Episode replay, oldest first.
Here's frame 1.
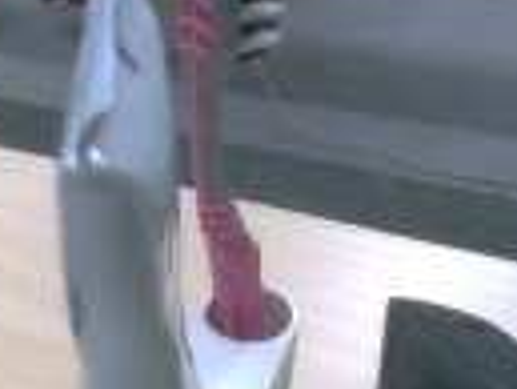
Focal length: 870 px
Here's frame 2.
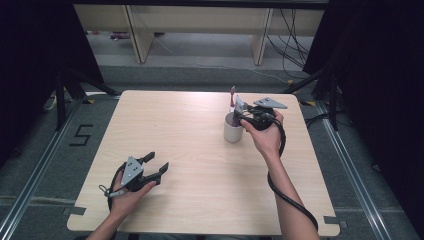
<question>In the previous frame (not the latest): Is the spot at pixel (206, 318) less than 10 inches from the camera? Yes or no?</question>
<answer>Yes</answer>
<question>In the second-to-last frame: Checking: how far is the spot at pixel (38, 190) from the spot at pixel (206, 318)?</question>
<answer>About 9.5 inches</answer>
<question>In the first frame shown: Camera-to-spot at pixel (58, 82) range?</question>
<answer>About 76.1 inches</answer>
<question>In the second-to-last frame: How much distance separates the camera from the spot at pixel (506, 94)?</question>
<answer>About 73.9 inches</answer>
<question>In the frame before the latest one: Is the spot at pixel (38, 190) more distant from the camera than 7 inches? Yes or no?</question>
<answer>Yes</answer>
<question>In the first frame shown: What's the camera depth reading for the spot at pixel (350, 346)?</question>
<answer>About 13.3 inches</answer>
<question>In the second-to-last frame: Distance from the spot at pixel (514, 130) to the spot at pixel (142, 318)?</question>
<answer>About 68.1 inches</answer>
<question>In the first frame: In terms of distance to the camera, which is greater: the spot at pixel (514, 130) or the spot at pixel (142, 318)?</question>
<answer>The spot at pixel (514, 130)</answer>
